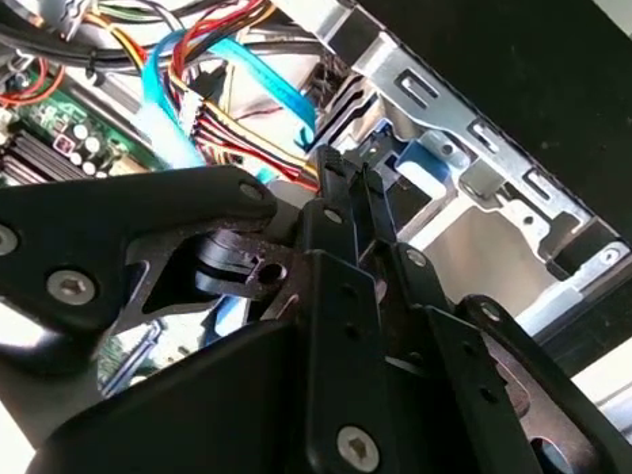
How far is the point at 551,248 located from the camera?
0.165m

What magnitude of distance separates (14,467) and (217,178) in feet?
0.208

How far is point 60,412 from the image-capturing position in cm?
6.7

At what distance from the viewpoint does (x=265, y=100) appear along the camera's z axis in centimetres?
30.8

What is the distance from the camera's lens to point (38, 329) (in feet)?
0.217

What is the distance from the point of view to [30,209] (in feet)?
0.258

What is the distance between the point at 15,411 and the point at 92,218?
3.1cm

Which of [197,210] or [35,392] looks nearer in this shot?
[35,392]

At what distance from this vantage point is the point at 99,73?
0.304 metres

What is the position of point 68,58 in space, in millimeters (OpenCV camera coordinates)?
(-117, -84, 247)

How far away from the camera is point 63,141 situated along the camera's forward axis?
308mm

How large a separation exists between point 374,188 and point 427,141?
2.2cm

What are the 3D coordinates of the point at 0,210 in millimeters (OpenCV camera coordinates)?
(-45, -4, 75)

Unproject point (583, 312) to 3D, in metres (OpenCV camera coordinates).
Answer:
(0.082, 0.023, 0.166)

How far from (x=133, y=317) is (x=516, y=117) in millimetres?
104

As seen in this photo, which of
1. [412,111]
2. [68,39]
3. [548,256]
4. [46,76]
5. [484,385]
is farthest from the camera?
[46,76]

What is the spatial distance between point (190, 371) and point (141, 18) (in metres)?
0.255

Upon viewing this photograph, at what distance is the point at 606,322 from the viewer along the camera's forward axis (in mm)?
166

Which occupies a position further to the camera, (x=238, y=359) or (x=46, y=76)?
(x=46, y=76)

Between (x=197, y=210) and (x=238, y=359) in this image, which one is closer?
(x=238, y=359)

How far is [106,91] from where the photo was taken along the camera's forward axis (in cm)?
30.9

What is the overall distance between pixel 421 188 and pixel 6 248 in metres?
0.118

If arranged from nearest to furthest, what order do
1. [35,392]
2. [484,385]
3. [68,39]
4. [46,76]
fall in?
[35,392] → [484,385] → [68,39] → [46,76]
